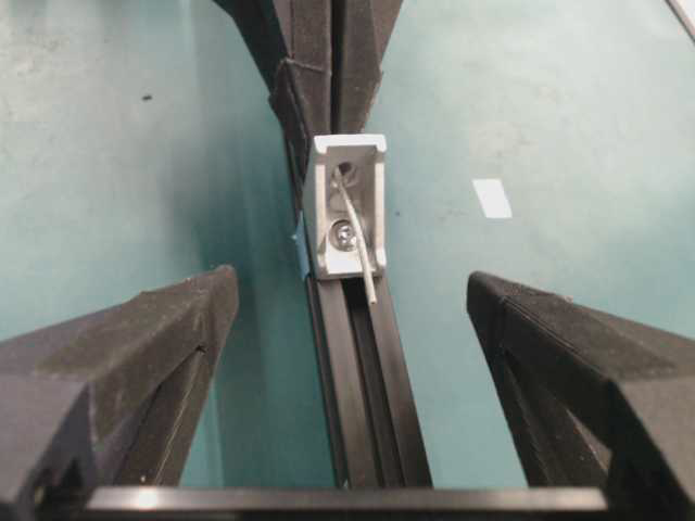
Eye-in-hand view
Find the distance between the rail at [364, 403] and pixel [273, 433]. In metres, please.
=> 0.039 m.
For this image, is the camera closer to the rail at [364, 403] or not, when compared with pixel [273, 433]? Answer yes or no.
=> Yes.
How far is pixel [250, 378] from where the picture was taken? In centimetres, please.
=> 20.3 cm.
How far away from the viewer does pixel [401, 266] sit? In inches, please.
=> 9.2 in.
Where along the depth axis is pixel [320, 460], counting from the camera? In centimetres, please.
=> 19.3 cm.
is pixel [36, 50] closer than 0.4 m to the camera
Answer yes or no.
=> Yes.
